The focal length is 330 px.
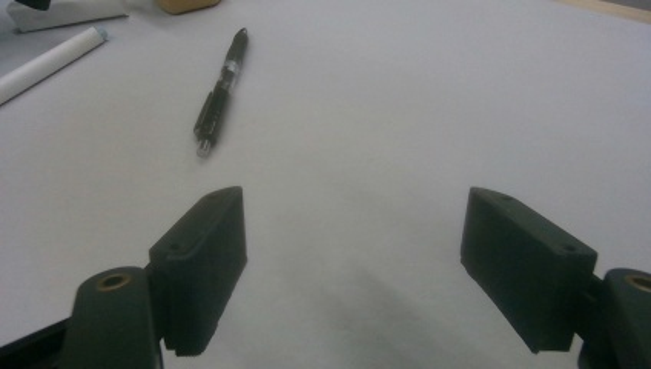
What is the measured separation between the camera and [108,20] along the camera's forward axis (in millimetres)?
304

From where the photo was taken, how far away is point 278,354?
12.1 centimetres

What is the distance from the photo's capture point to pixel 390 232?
0.502 ft

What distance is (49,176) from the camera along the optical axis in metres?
0.179

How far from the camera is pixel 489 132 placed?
195 millimetres

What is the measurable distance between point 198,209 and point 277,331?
2.60 inches

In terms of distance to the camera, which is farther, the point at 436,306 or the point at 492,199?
the point at 436,306

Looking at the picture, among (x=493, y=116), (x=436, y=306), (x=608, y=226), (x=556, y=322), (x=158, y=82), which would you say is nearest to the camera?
(x=556, y=322)

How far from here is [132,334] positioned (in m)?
0.051

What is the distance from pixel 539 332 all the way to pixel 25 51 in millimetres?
378

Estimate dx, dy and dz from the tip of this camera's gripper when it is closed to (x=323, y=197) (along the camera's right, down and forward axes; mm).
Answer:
(-9, -2, 54)

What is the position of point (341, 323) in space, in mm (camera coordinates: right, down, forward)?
(7, 53, 128)

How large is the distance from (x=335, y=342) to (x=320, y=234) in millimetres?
47

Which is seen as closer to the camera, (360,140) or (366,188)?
(366,188)

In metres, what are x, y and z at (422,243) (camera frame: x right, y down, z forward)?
(0.044, 0.026, 0.149)

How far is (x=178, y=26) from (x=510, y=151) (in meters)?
0.283

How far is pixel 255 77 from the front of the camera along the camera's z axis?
23.7 centimetres

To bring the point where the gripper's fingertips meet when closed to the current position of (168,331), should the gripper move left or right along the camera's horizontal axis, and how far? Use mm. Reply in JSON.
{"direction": "left", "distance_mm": 41}

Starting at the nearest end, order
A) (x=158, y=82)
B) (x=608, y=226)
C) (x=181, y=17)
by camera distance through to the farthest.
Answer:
(x=608, y=226), (x=158, y=82), (x=181, y=17)

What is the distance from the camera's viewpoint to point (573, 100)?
21.2cm

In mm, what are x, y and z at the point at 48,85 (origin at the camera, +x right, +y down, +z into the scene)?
(-198, -72, 237)

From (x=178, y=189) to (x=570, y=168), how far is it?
20.6cm

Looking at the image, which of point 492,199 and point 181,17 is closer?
point 492,199

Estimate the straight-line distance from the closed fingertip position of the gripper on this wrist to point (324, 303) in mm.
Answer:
45

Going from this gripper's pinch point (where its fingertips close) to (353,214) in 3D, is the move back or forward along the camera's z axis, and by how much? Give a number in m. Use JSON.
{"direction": "forward", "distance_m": 0.048}

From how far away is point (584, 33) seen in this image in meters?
0.266

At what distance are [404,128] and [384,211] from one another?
0.063 m
